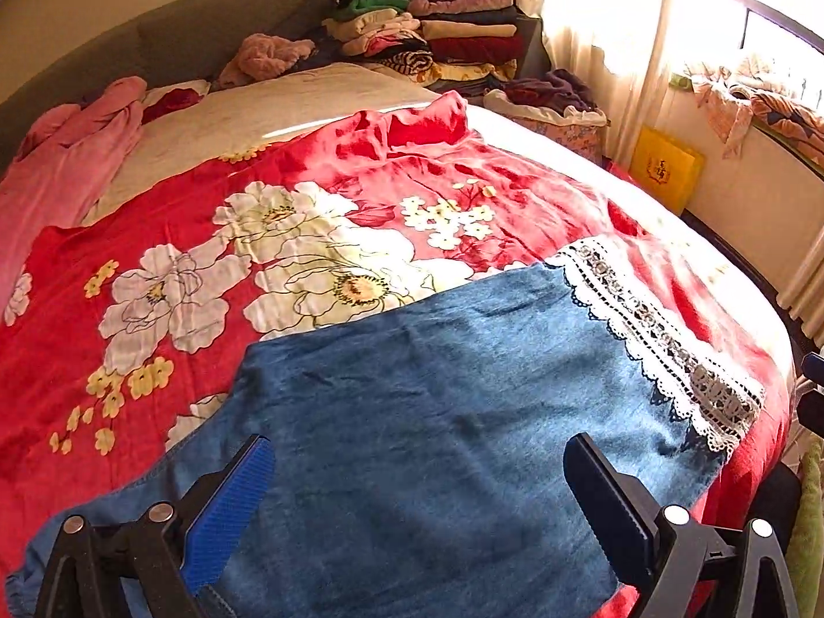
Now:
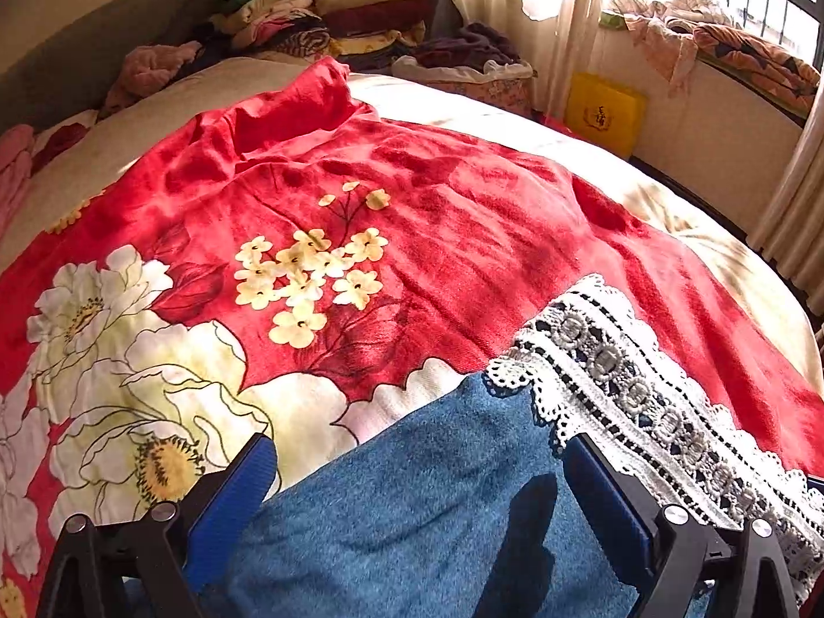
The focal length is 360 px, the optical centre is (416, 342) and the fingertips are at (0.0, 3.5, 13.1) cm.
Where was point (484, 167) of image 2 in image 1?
[553, 184]
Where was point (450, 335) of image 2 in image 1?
[526, 254]
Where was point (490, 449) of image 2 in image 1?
[544, 284]
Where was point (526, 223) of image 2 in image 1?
[572, 215]
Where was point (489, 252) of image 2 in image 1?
[550, 225]
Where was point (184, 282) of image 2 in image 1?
[366, 209]
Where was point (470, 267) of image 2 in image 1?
[539, 229]
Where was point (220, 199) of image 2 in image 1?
[383, 171]
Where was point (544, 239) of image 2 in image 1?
[581, 224]
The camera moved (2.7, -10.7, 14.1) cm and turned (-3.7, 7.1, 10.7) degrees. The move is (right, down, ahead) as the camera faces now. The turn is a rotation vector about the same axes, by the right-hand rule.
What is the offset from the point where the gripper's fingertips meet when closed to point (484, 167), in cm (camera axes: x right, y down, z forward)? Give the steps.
Same point in image 1: (553, 184)
Lens distortion: too large to triangulate
Depth ≈ 23.2 cm
Right of the camera ≈ 4.9 cm
Down from the camera ≈ -12.5 cm
Offset = (right, down, depth) - fingertips = (4.9, -12.5, 23.2) - (0.0, 3.5, 13.1) = (4.9, -16.0, 10.1) cm
Between the fingers? no
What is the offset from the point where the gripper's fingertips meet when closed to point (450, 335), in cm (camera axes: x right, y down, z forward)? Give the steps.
Same point in image 1: (526, 254)
Lens distortion: too large to triangulate
Depth ≈ 16.1 cm
Right of the camera = (x - centre x) * depth / focal length = (450 - 416) * 16.1 / 360 = 1.5 cm
Down from the camera = (y - centre y) * depth / focal length = (335 - 342) * 16.1 / 360 = -0.3 cm
Offset = (right, down, depth) - fingertips = (1.5, -0.3, 16.1) - (0.0, 3.5, 13.1) = (1.5, -3.8, 3.0) cm
Between the fingers? no
